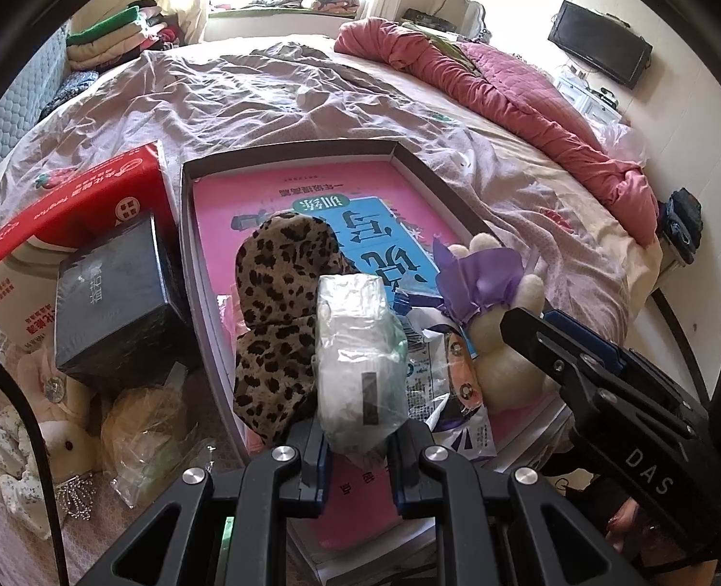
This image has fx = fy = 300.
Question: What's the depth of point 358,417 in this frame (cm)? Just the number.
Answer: 7.1

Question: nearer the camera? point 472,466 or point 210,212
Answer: point 472,466

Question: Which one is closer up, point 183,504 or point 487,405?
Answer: point 183,504

